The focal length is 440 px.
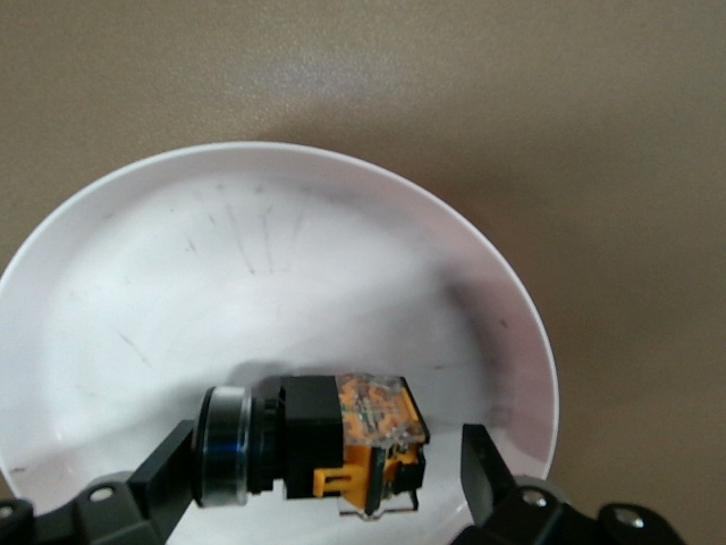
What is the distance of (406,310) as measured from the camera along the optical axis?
14.5 cm

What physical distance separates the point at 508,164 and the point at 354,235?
0.170 feet

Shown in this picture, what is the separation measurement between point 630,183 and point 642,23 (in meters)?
0.044

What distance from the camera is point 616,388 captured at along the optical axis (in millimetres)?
157

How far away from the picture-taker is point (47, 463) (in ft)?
0.508

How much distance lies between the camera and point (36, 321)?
0.140 metres

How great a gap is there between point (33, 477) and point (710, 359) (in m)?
0.241

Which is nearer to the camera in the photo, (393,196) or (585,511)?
(393,196)

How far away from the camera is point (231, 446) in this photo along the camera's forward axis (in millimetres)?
123

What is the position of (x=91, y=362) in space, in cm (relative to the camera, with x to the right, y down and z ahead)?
(-9.5, 3.1, 15.1)

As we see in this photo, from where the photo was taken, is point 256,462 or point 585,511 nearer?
point 256,462

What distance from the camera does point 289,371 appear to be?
154mm

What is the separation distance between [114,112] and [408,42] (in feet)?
0.293

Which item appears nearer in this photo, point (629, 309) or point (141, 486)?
point (141, 486)

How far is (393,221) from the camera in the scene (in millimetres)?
132

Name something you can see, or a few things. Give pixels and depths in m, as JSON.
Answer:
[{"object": "orange switch", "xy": [340, 427], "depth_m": 0.127}]

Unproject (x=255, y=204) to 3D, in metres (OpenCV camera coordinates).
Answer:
(-0.034, -0.021, 0.135)

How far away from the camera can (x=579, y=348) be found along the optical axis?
15.3 cm
